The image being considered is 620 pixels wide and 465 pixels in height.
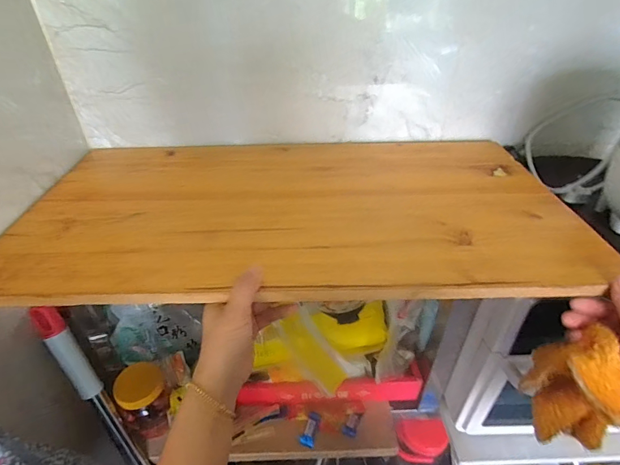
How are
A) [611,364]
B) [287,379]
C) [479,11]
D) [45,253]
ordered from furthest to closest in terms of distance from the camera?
[287,379]
[479,11]
[45,253]
[611,364]

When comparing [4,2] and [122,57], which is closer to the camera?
[4,2]

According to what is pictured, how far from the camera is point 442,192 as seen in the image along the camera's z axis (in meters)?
0.47

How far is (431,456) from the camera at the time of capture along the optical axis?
91.5 cm

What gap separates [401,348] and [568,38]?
540 mm

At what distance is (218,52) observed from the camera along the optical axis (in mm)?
520

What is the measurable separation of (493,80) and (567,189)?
198 millimetres

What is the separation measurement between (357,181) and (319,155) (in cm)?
9.2

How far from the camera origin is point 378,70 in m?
0.54

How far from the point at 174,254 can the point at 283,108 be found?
0.31 metres

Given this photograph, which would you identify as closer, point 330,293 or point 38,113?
point 330,293

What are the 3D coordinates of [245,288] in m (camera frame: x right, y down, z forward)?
(-0.059, 0.052, 0.333)

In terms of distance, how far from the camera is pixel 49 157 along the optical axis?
496mm

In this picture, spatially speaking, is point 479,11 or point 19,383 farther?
point 479,11

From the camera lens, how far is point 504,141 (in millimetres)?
608

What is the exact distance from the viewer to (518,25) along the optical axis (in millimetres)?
523

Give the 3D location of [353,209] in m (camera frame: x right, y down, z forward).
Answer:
(0.054, -0.029, 0.449)

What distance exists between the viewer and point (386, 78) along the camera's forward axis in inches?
21.61

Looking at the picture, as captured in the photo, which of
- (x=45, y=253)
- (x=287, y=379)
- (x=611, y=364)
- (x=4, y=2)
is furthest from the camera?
(x=287, y=379)

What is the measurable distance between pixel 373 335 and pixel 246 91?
45.5 cm

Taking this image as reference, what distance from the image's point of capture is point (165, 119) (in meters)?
0.57

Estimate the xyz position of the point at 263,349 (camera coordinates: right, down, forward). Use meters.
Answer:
(-0.077, 0.193, 0.594)

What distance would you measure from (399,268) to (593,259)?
19.4 centimetres
